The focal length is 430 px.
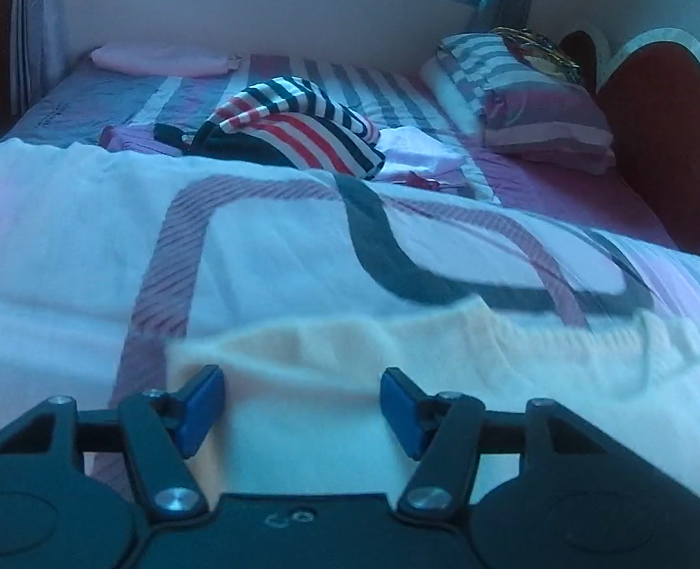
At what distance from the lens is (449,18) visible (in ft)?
4.909

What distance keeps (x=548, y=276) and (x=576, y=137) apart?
3.617 feet

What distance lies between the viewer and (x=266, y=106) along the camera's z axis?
671 millimetres

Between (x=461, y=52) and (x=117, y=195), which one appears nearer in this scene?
(x=117, y=195)

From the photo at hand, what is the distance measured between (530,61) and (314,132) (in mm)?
956

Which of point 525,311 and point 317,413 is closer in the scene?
point 317,413

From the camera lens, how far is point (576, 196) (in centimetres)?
108.2

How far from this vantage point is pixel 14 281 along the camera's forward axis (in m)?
0.158

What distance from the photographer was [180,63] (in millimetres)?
1162

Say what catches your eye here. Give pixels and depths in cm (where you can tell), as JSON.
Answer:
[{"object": "striped pillow", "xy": [521, 105], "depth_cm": 111.1}, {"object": "red headboard", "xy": [659, 116]}, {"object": "striped garment", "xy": [298, 128], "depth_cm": 66.1}, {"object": "cream sweater", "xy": [430, 369], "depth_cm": 18.3}, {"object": "patterned bedspread", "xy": [46, 254], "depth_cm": 17.7}]

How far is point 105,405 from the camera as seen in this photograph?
0.135 m

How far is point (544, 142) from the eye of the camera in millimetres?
1130

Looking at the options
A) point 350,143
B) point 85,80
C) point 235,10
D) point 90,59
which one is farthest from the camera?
point 235,10

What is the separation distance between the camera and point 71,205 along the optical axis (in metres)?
0.208

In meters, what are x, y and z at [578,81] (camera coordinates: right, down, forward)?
(0.777, -0.656, 1.155)

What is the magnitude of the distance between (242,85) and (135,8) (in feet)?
2.185

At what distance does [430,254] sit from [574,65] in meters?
1.377

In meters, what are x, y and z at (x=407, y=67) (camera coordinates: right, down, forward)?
(0.257, -0.899, 1.615)
